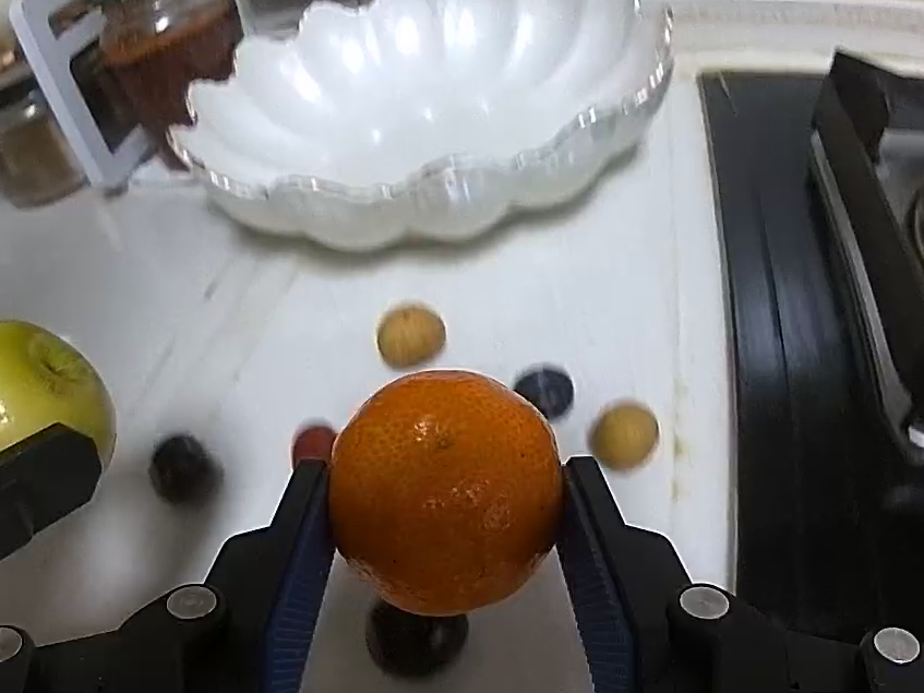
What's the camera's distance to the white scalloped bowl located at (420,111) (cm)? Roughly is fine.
I'd say 43 cm.
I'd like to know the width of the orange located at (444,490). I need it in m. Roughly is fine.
Probably around 0.04 m.
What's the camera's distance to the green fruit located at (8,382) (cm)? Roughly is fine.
It's roughly 12 cm from the lens.
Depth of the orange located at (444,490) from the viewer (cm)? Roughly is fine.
It's roughly 10 cm from the lens.
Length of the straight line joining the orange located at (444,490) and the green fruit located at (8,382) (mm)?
approx 98 mm
